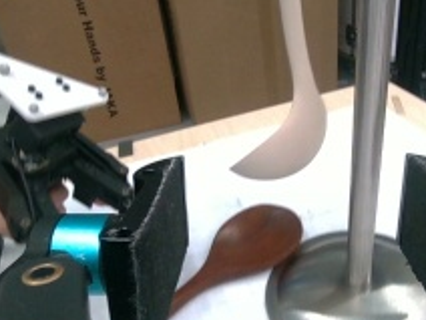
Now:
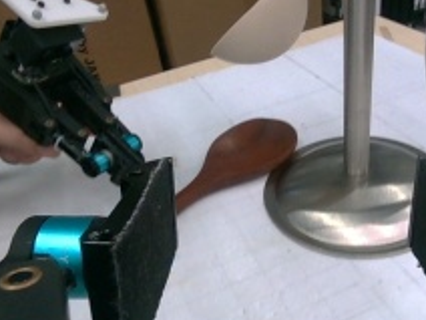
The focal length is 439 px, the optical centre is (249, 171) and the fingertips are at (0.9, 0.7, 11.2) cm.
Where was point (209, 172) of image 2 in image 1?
[214, 264]
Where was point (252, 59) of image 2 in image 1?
[269, 177]
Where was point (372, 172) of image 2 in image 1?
[375, 276]
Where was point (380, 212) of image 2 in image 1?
out of view
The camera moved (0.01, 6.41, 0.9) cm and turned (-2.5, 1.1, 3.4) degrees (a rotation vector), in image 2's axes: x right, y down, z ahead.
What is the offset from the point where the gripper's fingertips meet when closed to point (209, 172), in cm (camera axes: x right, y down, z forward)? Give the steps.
Match in image 1: (214, 264)
Lens distortion: small
Without the rotation = (214, 264) rotated by (2.5, -1.1, -3.4) degrees = (211, 246)
Disparity in y = 246 − 172 = 74 px
Pixels from centre = 246 − 171 = 75 px
Depth = (focal length × move down − pixels from centre × move ahead) / disparity = (439 × 6.41 − 75 × 0.9) / 74 = (2813.99 − 67.5) / 74 = 2746.49 / 74 = 37.1 cm
Right of the camera = (x − centre x) × depth / focal length = (209 − 249) × 37.1 / 439 = -3.4 cm
Down from the camera = (y − centre y) × depth / focal length = (172 − 171) × 37.1 / 439 = 0.1 cm
From the fingertips = (right, down, depth) − fingertips = (-3.4, 0.1, 37.1) − (0.9, 0.7, 11.2) = (-4.3, -0.6, 25.9) cm
Is that point where the fingertips would close? no
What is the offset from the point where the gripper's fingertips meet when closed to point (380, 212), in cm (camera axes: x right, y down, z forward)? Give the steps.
Match in image 1: out of view, so can't triangulate
Depth ≈ 31.5 cm
Right of the camera = (x − centre x) × depth / focal length = (380 − 249) × 31.5 / 439 = 9.4 cm
Down from the camera = (y − centre y) × depth / focal length = (212 − 171) × 31.5 / 439 = 2.9 cm
From the fingertips = (right, down, depth) − fingertips = (9.4, 2.9, 31.5) − (0.9, 0.7, 11.2) = (8.5, 2.2, 20.3) cm
Is that point where the fingertips would close? no
